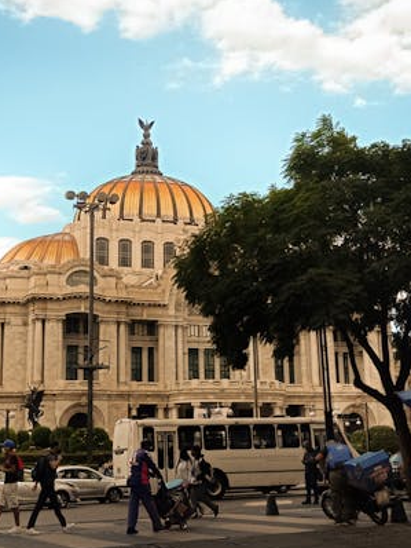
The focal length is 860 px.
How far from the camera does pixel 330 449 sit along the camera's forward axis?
17.2 m

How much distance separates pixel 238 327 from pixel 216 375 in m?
56.0

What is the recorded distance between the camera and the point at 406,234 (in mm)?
22959

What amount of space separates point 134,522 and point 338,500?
4012mm

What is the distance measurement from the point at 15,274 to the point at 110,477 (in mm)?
45085

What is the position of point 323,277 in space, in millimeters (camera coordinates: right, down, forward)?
(3000, 75, 22250)

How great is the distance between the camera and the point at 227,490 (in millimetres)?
33140

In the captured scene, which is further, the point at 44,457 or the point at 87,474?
the point at 87,474

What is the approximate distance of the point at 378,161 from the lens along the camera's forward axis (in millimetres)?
24761

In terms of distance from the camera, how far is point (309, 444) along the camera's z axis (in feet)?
115

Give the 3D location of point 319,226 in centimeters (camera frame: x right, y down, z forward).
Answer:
(308, -129, 2355)

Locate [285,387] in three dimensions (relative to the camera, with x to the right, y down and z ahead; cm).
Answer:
(713, 1014, 7918)

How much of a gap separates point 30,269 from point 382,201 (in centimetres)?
5774

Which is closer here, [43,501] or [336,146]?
[43,501]

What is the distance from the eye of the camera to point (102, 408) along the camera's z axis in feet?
243

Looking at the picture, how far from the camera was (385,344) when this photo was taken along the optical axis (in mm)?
24434

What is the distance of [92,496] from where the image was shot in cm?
3188

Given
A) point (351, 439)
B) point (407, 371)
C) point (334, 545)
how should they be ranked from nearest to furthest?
point (334, 545), point (407, 371), point (351, 439)

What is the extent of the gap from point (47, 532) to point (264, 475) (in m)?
16.0

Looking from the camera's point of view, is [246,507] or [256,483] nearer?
[246,507]

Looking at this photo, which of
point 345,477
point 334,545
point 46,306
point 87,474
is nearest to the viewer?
point 334,545

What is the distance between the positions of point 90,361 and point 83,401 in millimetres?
36606

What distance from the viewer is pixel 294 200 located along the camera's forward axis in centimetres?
2376
